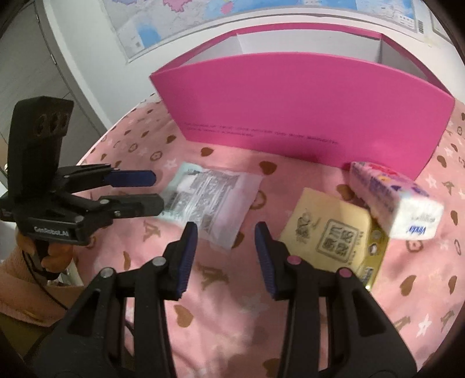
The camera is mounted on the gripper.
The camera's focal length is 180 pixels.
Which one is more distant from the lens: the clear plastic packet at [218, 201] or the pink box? the clear plastic packet
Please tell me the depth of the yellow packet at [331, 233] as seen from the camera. 9.2 cm
